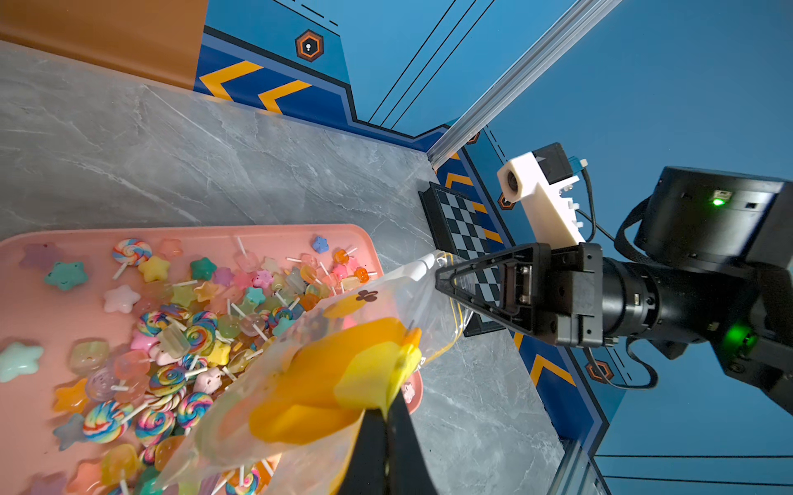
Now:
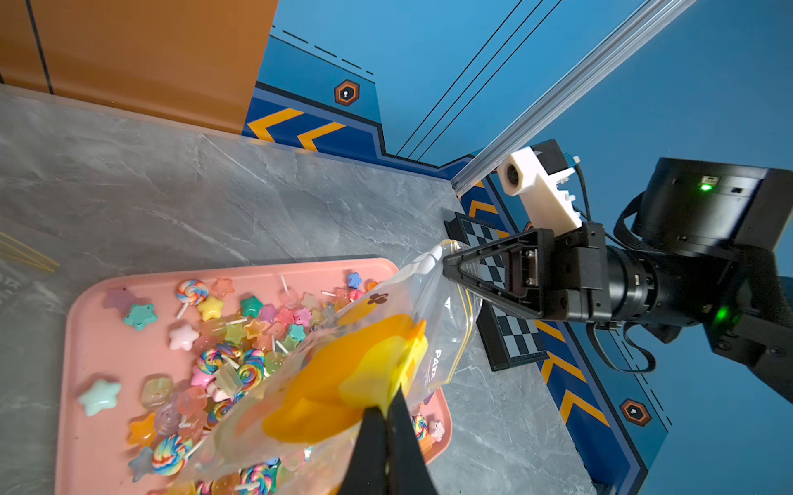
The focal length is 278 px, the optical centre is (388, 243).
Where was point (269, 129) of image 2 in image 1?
[225, 85]
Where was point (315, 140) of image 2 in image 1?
[278, 100]
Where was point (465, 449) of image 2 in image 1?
[436, 410]
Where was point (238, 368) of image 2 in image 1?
[185, 330]
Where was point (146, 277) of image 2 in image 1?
[74, 233]
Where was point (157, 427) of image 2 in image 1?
[89, 393]
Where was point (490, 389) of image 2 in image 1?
[463, 354]
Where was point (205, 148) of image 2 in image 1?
[147, 100]
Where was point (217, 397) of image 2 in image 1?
[161, 361]
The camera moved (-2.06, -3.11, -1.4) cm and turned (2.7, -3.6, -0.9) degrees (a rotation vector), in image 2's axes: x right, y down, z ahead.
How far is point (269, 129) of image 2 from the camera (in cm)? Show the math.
Match in image 1: (225, 85)
Lens distortion: small, but non-square pixels can throw off triangulation
Depth ≈ 46.8 cm
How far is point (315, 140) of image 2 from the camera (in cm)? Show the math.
Match in image 1: (278, 100)
Lens distortion: small, but non-square pixels can throw off triangulation
Depth ≈ 52.3 cm
